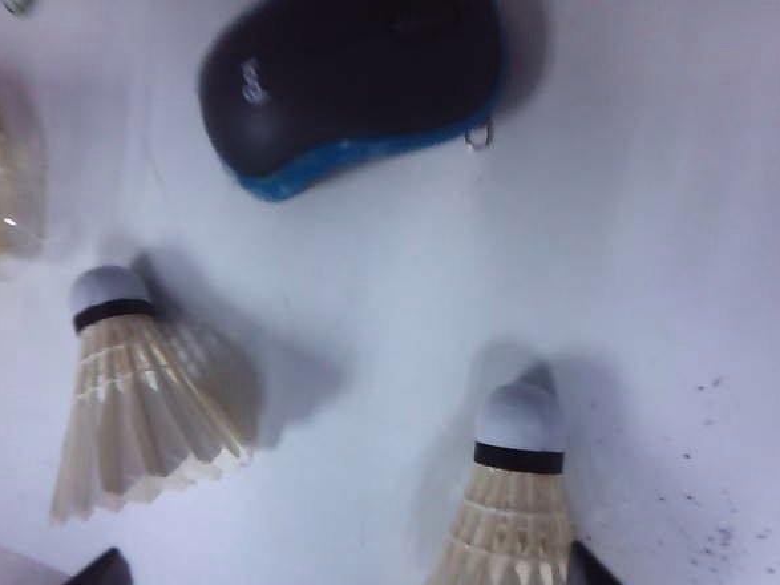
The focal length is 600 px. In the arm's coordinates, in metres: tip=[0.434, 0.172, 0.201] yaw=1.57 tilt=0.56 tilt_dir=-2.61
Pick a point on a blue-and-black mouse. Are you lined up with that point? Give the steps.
Blue-and-black mouse: pixel (315, 85)
Going straight down, the gripper lands at: (472, 423)
Gap right in the image ~ -0.041 m
Gap up in the image ~ 0.095 m
Image right, in the arm's axes = (cos(yaw), sin(yaw)) = (cos(1.57), sin(1.57)) = (0.001, 1.000)
Image up, in the arm's axes = (-sin(yaw), cos(yaw)) = (-1.000, 0.001)
Move = gap right * image right + gap up * image up = -0.041 * (0.001, 1.000) + 0.095 * (-1.000, 0.001) = (-0.095, -0.041) m
Target = tip + move = (0.434, 0.172) + (-0.095, -0.041) = (0.339, 0.131) m
Length of the move = sqrt((-0.095)**2 + (-0.041)**2) = 0.103 m
Lined up (within 0.02 m)? 0.103 >= 0.02, so no
